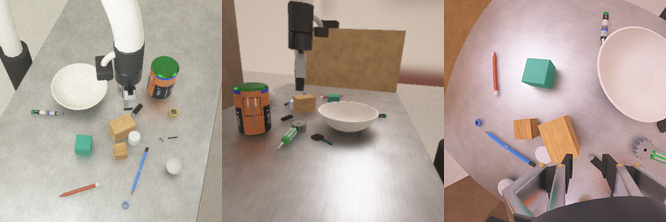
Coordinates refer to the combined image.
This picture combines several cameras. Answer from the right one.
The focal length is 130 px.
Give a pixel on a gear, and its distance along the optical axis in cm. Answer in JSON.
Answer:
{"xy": [641, 146], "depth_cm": 17.3}

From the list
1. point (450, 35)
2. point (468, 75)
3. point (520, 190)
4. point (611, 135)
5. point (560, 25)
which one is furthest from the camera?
point (450, 35)

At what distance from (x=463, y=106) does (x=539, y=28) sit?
0.26 metres

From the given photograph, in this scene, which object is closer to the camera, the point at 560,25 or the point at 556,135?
the point at 556,135

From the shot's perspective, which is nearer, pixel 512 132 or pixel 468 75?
pixel 512 132

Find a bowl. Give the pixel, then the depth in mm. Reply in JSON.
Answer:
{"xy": [641, 74], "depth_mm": 186}

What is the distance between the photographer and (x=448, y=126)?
0.30 metres

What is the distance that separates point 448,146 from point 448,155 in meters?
1.49

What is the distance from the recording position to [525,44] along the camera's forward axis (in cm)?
24.2

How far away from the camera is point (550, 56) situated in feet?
0.75

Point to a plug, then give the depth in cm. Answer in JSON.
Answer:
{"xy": [595, 162], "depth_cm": 20.1}

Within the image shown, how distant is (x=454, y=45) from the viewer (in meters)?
0.35

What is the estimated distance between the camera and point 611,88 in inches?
7.27

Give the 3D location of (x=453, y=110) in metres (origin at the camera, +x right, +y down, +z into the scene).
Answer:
(-0.292, -0.002, 0.296)

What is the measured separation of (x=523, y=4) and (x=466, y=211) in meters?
0.75

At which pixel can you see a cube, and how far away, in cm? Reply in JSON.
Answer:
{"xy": [526, 128], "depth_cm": 20.4}

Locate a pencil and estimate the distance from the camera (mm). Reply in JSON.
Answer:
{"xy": [511, 150], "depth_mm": 240}

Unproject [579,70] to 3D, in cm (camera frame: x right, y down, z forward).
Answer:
(4.2, -7.0, 21.6)

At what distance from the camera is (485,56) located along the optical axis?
0.877 feet

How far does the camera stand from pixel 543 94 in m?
0.23

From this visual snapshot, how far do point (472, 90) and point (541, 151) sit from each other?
0.746ft

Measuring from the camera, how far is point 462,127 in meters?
0.28

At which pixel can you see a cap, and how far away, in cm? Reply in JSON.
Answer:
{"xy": [542, 154], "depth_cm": 20.4}
